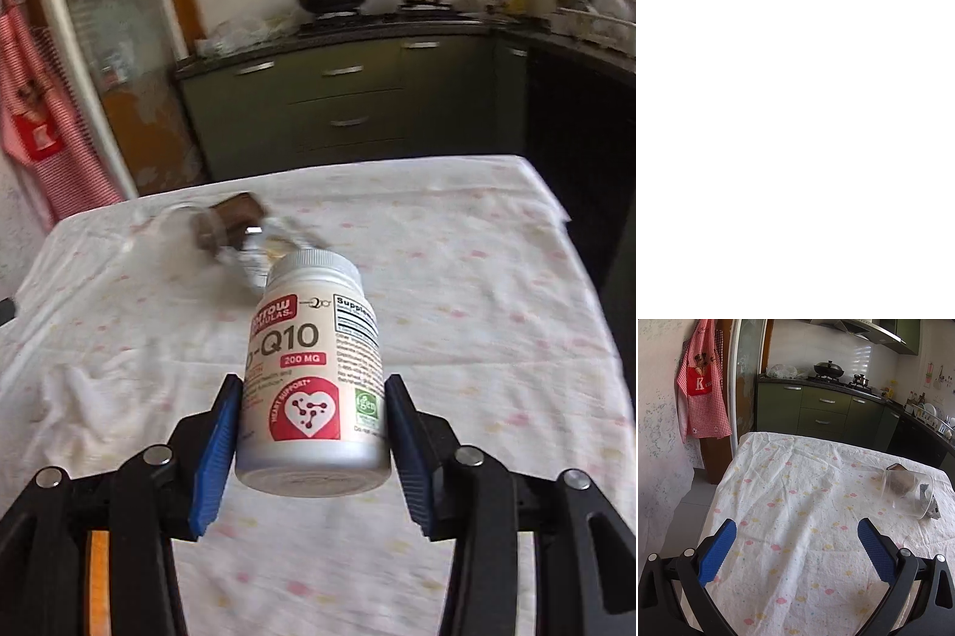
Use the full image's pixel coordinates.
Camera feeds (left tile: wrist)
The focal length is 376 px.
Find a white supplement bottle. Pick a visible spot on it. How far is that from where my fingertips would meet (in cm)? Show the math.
Where the fingertips would meet: pixel (314, 397), depth ≈ 12.9 cm
White supplement bottle: pixel (314, 366), depth ≈ 9.9 cm
Ahead = object depth − fingertip depth = 9.9 − 12.9 = -3.0 cm
Right of the fingertips ≈ 0.0 cm
Down from the fingertips ≈ -1.7 cm
Straight-line distance = √(ahead² + right² + down²) = √((-3.0)² + 0.0² + (-1.7)²) = 3.4 cm
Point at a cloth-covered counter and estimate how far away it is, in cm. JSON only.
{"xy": [469, 285], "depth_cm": 25.7}
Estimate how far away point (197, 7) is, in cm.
144.2
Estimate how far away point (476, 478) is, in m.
0.066
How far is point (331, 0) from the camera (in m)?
1.181
